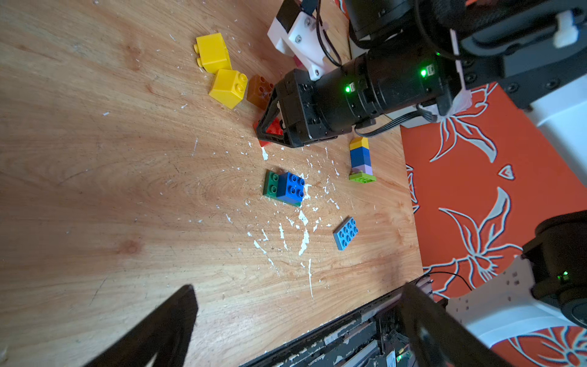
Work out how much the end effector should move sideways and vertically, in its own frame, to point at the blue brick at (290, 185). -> Move 0.008 m left and 0.052 m down.
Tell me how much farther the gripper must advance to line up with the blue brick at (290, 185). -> Close to 0.191 m.
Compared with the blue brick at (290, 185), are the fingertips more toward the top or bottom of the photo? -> The fingertips are closer to the bottom edge than the blue brick at (290, 185).
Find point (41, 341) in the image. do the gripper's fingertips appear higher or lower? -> In the image, the gripper's fingertips appear higher than point (41, 341).
